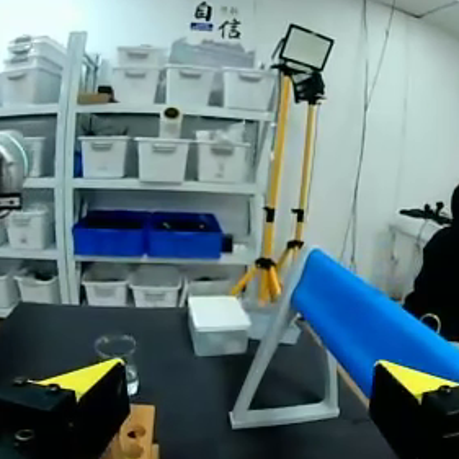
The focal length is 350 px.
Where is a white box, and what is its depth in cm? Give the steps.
Location: (164, 155)
Edge pixels: (139, 160), (187, 160)
Span in pixels = 187 - 139 = 48 px
Real span ≈ 25.2 cm
Distance from the camera = focal length * real span / span in pixels = 350 * 25.2 / 48 = 183.8 cm
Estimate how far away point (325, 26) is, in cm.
225.1
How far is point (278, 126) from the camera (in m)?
1.755
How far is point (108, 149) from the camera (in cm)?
172.5
